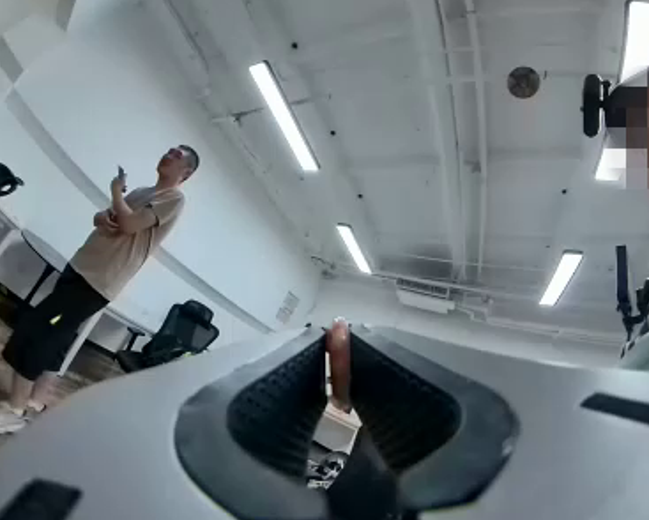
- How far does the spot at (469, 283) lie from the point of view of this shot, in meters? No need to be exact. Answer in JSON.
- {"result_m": 4.47}
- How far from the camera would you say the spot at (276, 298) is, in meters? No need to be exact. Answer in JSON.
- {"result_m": 5.04}
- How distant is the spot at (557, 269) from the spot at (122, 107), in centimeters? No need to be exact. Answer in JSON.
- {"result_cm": 501}
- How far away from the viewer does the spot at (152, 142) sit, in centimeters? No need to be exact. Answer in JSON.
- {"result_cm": 260}
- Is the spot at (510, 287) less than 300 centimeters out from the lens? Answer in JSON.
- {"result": false}
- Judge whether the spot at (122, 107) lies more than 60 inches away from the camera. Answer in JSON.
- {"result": true}
